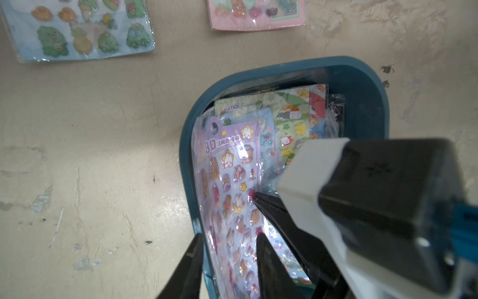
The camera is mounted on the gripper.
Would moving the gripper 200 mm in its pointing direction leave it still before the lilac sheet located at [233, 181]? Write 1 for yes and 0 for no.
0
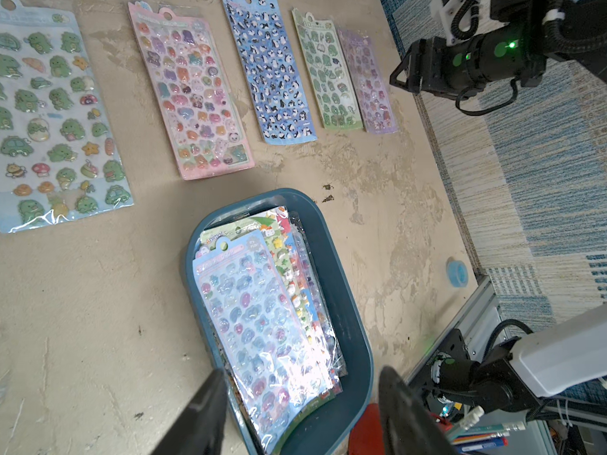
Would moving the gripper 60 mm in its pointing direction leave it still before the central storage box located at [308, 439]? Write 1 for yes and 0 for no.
1
